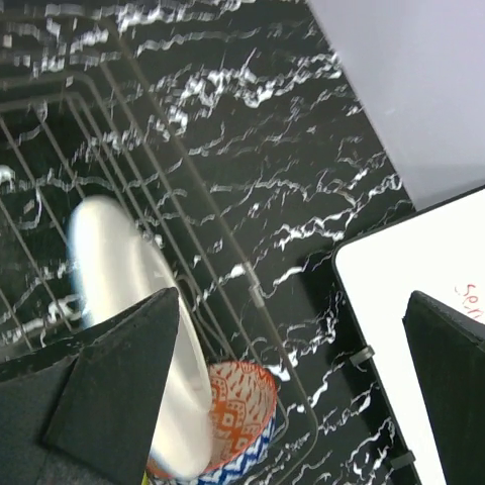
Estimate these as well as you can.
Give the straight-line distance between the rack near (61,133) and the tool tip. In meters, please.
Around 0.36m

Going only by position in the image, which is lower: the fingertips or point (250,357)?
Point (250,357)

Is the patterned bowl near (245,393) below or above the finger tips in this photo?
Below

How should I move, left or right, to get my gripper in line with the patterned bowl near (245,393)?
Left

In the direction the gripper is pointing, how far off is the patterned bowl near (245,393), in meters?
Around 0.04m

